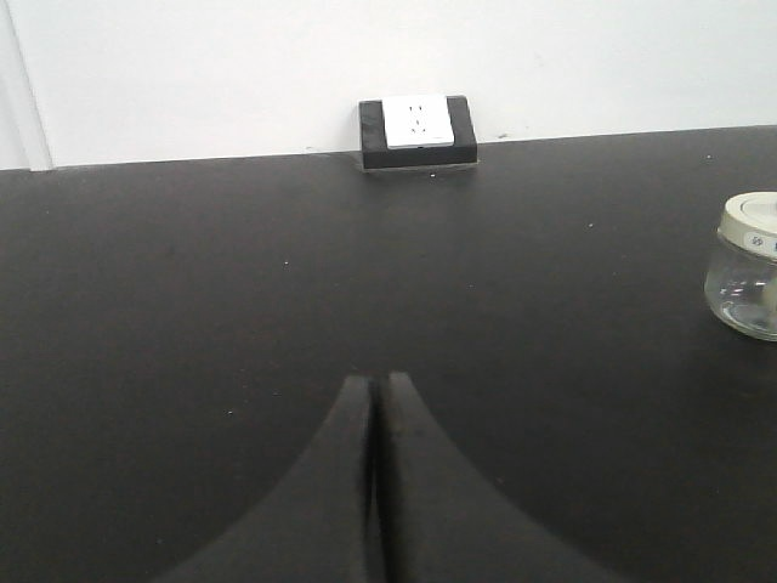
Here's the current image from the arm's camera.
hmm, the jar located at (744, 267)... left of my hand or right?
Right, judging by the image.

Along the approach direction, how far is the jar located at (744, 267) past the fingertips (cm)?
25.2 centimeters from the fingertips.

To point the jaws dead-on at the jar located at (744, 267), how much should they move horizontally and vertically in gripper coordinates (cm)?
The gripper should go 23.9 centimeters to the right and 7.1 centimeters down.

